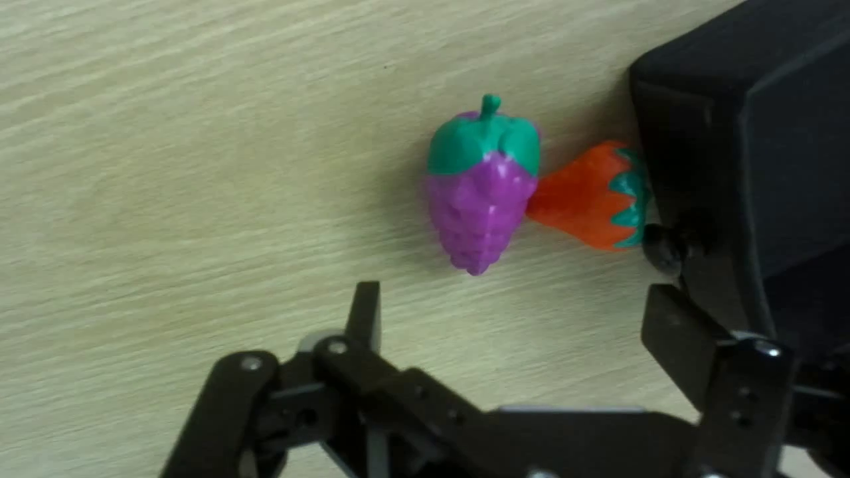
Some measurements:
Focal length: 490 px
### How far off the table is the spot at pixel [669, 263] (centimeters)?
~4.3 centimeters

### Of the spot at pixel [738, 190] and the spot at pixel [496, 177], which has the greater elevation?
The spot at pixel [738, 190]

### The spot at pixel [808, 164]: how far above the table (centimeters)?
~0.0 centimeters

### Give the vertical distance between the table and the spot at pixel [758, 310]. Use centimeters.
~6.5 centimeters

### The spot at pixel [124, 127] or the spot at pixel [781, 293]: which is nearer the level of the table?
The spot at pixel [124, 127]

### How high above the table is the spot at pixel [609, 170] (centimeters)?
~3.6 centimeters

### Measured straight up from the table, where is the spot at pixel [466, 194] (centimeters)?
~4.1 centimeters

